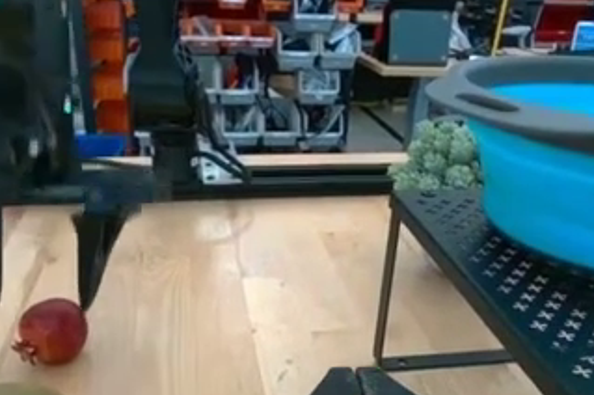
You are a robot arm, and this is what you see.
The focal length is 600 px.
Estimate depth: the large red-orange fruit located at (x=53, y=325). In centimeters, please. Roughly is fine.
43 cm

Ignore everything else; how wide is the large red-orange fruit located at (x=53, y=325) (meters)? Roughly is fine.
0.05 m

